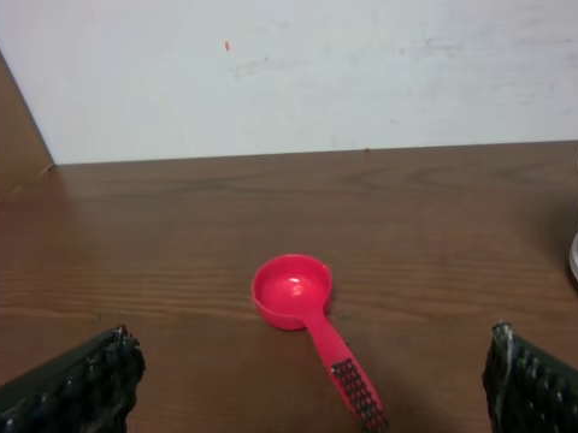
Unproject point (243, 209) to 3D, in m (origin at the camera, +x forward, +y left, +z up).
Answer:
(0.491, 0.055, 0.008)

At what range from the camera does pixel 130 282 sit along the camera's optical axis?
0.396m

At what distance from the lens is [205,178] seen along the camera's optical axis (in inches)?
22.96

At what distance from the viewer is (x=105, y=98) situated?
0.624 metres

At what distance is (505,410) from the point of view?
89 millimetres

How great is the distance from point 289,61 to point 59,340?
0.430 m

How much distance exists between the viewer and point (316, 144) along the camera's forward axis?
611 mm

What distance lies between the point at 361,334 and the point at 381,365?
3.1 cm

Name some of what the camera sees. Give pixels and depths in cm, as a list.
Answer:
- white wall (349, 60): 53.5 cm
- red scoop (302, 304): 33.3 cm

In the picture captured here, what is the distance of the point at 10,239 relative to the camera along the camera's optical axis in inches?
19.68

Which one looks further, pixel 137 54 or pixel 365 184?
pixel 137 54

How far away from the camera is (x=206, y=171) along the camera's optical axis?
1.982ft

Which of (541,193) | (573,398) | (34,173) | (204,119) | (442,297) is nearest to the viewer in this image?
(573,398)

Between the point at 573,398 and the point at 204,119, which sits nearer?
the point at 573,398

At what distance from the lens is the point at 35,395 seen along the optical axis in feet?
0.226

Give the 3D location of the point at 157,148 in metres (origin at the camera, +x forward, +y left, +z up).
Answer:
(0.658, 0.215, 0.112)

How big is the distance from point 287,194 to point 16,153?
1.469 feet

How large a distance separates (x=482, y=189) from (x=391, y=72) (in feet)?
0.675
